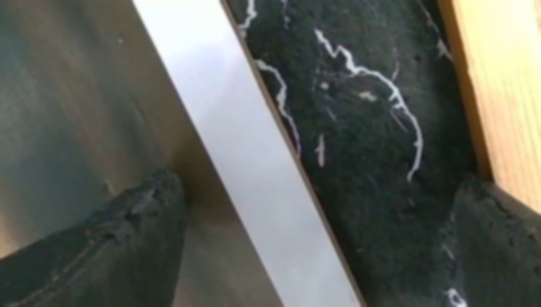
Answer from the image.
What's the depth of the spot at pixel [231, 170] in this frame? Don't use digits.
Fifteen centimetres.
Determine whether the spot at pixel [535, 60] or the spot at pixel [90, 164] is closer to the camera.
The spot at pixel [535, 60].
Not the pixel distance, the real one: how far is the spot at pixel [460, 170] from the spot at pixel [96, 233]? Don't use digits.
Eight centimetres.
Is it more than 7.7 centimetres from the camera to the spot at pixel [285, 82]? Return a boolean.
True
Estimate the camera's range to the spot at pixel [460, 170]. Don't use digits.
Fifteen centimetres.
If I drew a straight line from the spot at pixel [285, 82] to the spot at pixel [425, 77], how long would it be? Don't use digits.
Three centimetres.
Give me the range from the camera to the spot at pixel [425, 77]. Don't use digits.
Fifteen centimetres.
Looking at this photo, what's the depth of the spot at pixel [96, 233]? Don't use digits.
Eleven centimetres.
